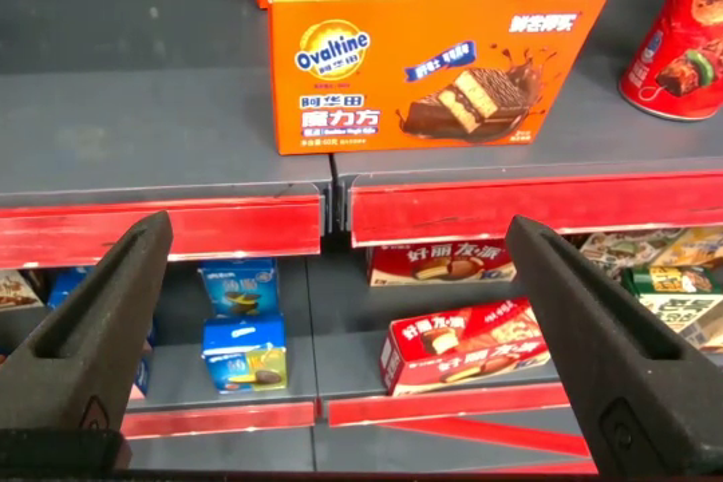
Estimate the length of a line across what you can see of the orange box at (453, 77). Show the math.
Real span ≈ 17.5 cm
Edges: (272, 77), (565, 77)
Span in the image = 565 - 272 = 293 px
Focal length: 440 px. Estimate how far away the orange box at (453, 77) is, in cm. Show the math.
Depth = focal length × real span / span in the image = 440 × 17.5 / 293 = 26.3 cm
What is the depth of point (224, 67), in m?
0.37
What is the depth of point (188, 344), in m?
0.59
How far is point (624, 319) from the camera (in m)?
0.09
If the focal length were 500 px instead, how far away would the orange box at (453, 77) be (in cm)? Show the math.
Depth = focal length × real span / span in the image = 500 × 17.5 / 293 = 29.9 cm
